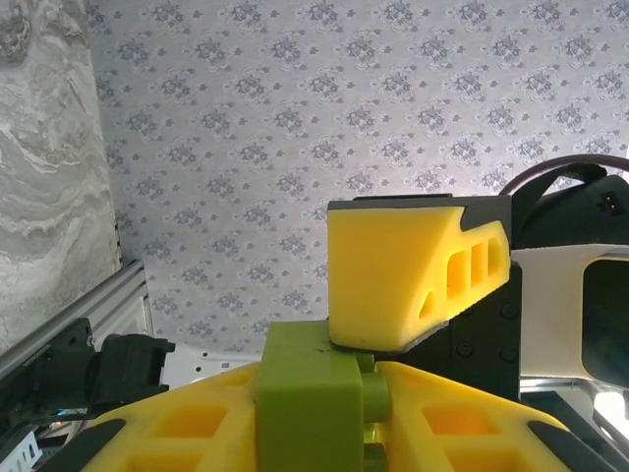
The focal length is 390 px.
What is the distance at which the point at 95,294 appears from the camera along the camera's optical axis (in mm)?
572

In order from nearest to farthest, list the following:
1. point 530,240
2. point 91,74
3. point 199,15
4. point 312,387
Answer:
point 312,387 < point 530,240 < point 91,74 < point 199,15

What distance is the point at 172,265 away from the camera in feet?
2.455

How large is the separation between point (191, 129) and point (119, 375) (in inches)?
17.29

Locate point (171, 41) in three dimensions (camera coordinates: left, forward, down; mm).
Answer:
(250, 646, -329)

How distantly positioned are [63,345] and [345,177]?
50.7cm

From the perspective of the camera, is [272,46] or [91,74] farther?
[272,46]

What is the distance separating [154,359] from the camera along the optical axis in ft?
1.377

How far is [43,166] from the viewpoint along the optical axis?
0.460 metres

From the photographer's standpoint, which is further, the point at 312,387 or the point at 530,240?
the point at 530,240

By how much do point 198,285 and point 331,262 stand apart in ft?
2.361

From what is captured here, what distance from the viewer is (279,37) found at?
0.654m

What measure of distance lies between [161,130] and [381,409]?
2.337 ft

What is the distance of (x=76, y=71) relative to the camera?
53.1cm

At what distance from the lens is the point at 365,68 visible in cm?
67.5

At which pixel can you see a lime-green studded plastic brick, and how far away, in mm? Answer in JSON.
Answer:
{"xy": [310, 390], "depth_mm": 67}

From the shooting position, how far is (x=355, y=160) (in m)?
0.717

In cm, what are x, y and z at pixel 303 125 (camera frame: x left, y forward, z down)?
(2.9, 69.5, -20.0)
